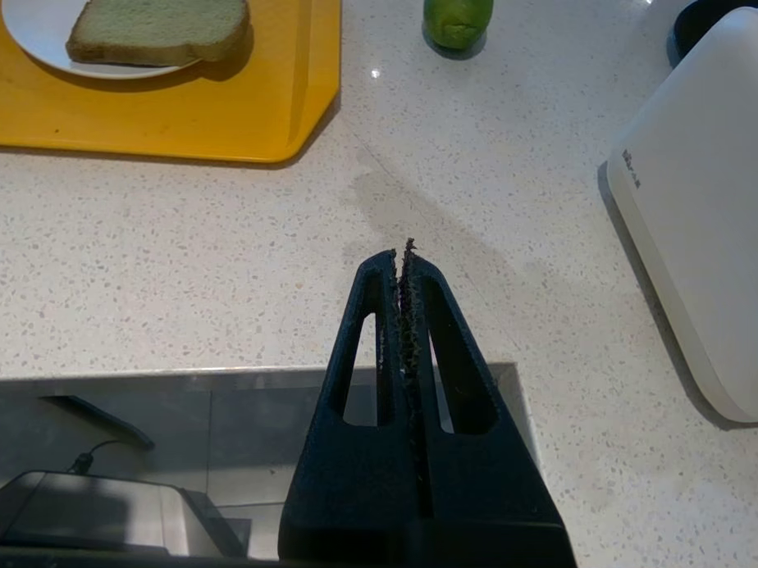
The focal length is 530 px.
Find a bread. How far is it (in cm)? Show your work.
Position in the image: (163, 34)
Edge pixels: (71, 33), (245, 33)
Apparent size = 245 − 71 = 174 px
Actual size ≈ 13.8 cm
Depth = focal length × actual size ÷ apparent size = 530 × 13.8 ÷ 174 = 42.0 cm
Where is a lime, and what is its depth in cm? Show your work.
Position in the image: (451, 25)
Edge pixels: (424, 24), (487, 24)
Apparent size = 487 − 424 = 63 px
Actual size ≈ 5.6 cm
Depth = focal length × actual size ÷ apparent size = 530 × 5.6 ÷ 63 = 47.1 cm
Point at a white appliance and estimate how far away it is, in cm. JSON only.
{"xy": [739, 161], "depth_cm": 30.4}
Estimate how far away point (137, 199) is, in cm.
38.9
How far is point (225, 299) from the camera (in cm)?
36.0
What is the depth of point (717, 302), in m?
0.325
